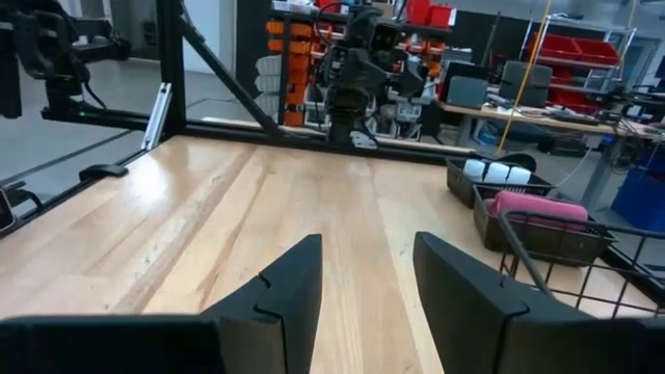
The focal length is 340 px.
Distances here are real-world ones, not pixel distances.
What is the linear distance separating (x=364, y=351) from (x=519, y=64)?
3489 mm

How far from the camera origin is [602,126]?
2.240m

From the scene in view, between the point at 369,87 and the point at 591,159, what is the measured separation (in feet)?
13.939

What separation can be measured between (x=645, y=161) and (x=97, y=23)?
3.521 meters

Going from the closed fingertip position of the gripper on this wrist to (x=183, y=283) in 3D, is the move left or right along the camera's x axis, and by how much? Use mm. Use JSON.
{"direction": "left", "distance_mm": 155}

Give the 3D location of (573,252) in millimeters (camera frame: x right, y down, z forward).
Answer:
(298, 79, 417)

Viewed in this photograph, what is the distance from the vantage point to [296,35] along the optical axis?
2522 millimetres

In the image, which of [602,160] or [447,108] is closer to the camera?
[447,108]

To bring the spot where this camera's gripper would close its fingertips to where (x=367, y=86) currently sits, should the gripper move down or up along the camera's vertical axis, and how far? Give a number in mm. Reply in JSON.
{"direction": "up", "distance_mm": 185}

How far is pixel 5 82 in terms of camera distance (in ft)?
2.039

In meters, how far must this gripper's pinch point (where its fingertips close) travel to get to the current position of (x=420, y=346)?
0.222

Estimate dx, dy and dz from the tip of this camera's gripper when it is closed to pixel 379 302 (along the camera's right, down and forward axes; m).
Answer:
(0.034, 0.093, 0.222)

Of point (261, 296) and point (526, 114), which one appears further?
point (526, 114)

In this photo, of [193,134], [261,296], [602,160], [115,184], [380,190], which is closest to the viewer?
[261,296]

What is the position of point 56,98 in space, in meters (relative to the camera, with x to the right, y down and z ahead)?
(-0.586, -0.193, 0.703)

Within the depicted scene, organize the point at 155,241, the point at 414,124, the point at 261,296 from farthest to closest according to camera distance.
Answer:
the point at 414,124 → the point at 155,241 → the point at 261,296

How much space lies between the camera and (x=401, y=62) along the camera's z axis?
576mm

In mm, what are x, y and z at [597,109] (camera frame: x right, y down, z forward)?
(2017, -613, 2551)

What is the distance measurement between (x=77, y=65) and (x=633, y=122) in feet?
11.021

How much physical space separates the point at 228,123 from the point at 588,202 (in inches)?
123.24

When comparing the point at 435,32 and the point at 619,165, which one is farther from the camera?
the point at 619,165

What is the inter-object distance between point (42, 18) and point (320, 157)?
58.4cm

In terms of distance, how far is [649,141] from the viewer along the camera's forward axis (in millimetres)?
2394

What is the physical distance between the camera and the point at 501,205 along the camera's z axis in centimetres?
45.0

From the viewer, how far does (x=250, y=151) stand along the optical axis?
0.695 metres

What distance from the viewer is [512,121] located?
2.168 metres

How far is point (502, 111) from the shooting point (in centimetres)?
220.3
